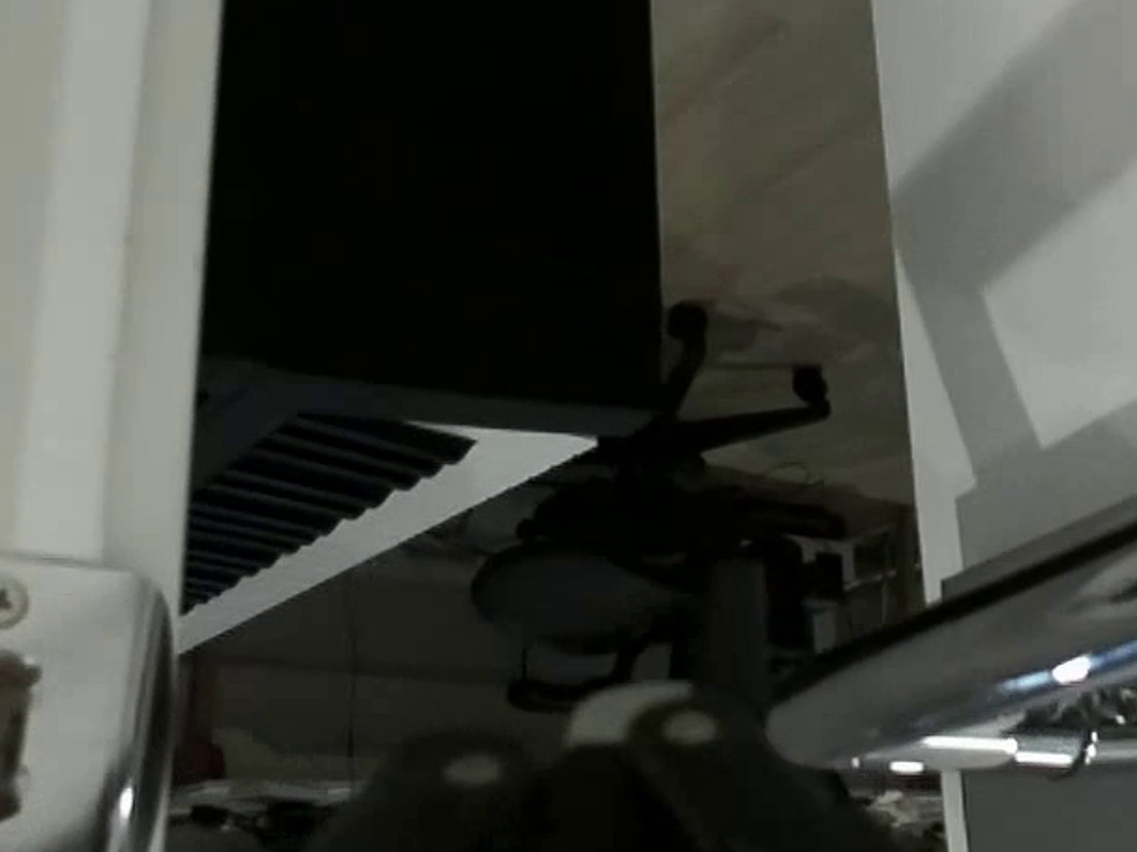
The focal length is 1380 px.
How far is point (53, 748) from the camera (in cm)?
21.6
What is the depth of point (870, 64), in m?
2.117
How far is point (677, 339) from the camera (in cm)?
306.9
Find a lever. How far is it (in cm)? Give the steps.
Pixel: (1059, 620)
Opposite edges: (1020, 557), (1067, 692)
Size in pixels = √((1067 - 1020)² + (692 - 557)²) = 143 px
Real size ≈ 1.9 cm
Distance from the camera = focal length · real size / size in pixels = 1380 · 1.9 / 143 = 18.3 cm
